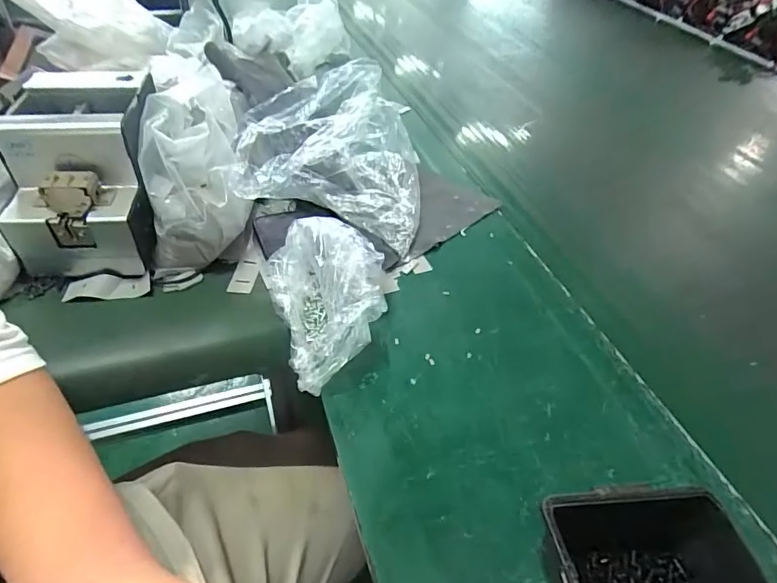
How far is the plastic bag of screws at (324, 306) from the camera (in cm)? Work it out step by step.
Opposite edges: (319, 216), (319, 395)
Physical span ~ 17.0 cm
Span in pixels = 395 - 216 = 179 px
Focal length ~ 480 px
Distance = focal length * physical span / span in pixels = 480 * 17.0 / 179 = 45.6 cm
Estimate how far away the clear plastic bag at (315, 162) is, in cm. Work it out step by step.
Opposite edges: (377, 63), (377, 245)
Physical span ~ 21.3 cm
Span in pixels = 245 - 63 = 182 px
Distance = focal length * physical span / span in pixels = 480 * 21.3 / 182 = 56.2 cm
